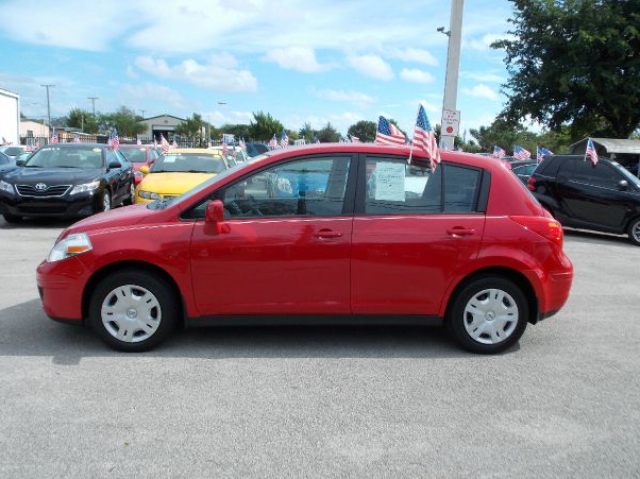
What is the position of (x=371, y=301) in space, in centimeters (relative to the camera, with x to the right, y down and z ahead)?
(40, 48, 470)

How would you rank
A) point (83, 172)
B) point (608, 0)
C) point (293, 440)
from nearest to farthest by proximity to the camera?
point (293, 440), point (83, 172), point (608, 0)

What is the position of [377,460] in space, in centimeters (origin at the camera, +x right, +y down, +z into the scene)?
(31, 117, 318)

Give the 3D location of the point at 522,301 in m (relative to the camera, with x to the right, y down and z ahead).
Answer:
(1.59, 0.48, 4.74)

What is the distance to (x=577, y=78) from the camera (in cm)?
2517

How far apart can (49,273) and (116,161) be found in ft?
28.7

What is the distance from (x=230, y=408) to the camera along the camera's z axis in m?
3.75

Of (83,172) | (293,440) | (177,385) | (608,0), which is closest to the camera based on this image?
(293,440)

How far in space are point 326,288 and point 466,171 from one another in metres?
1.46

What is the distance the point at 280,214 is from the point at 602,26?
24.3m

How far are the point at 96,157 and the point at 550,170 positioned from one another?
933 centimetres

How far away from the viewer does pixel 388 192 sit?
4.73m

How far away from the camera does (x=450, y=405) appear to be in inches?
153

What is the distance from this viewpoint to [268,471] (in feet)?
10.00

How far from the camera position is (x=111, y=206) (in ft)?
39.7

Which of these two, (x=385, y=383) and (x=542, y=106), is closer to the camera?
(x=385, y=383)

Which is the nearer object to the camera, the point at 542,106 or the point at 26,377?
the point at 26,377

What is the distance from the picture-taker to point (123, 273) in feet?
14.9

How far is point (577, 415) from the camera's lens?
377 centimetres

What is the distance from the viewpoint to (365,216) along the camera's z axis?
183 inches

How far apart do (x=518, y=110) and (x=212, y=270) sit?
26249mm

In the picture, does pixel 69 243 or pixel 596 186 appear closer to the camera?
pixel 69 243

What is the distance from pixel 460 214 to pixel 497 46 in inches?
1022
